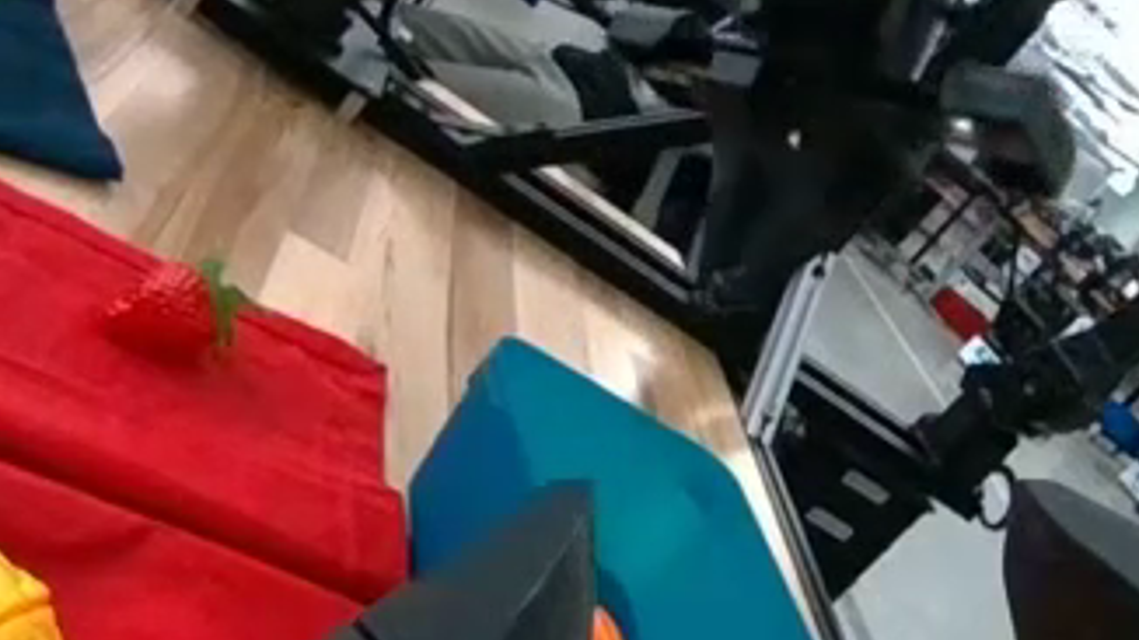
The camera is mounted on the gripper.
Is the strawberry at <172, 316> less than 2 cm wide from edge to edge?
(a) No
(b) Yes
(a)
Considering only horizontal position, should the strawberry at <172, 316> be moved right or left to be centred in the frame?
(a) right
(b) left
(a)
